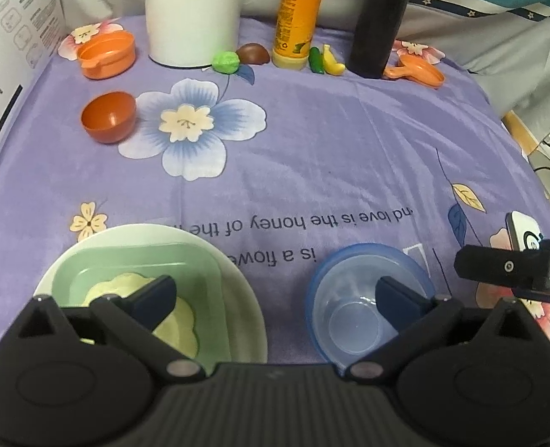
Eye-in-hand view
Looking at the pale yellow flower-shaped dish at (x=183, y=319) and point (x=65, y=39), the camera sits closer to the pale yellow flower-shaped dish at (x=183, y=319).
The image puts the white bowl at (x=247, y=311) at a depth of 22 cm.
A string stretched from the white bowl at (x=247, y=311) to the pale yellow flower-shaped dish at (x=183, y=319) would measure 5 cm.
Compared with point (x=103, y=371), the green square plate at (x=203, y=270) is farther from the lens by 18 cm.
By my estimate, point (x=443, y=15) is 41 cm from the camera.
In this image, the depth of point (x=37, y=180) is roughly 26 cm.
